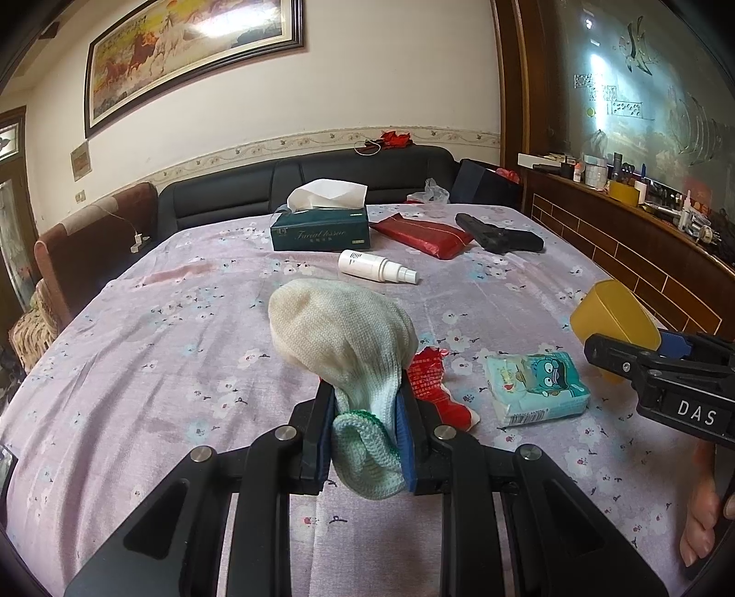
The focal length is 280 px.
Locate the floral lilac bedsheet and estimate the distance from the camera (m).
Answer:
(161, 368), 0.215 m

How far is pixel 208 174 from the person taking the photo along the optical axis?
1.390 m

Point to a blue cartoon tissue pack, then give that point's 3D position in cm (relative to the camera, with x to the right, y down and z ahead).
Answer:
[540,388], at (11.9, 5.7, 16.0)

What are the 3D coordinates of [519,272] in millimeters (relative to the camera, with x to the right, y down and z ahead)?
(207, -45, 338)

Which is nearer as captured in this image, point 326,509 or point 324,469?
point 324,469

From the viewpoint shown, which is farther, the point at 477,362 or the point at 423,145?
the point at 423,145

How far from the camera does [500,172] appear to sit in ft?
3.855

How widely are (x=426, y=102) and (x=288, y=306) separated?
5.872 feet

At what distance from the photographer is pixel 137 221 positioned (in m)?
1.282

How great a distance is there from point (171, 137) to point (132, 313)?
1839 millimetres

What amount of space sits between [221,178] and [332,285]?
1650 millimetres

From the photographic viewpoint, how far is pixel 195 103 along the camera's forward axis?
4.012ft

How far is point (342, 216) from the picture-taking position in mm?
393

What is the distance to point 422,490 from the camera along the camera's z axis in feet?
0.209

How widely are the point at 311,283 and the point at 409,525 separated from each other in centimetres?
13.2

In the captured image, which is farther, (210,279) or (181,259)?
(181,259)

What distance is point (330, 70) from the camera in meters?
1.223

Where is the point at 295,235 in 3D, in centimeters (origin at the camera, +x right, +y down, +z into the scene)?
(-10.3, -10.1, 39.5)

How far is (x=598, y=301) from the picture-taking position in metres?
0.129
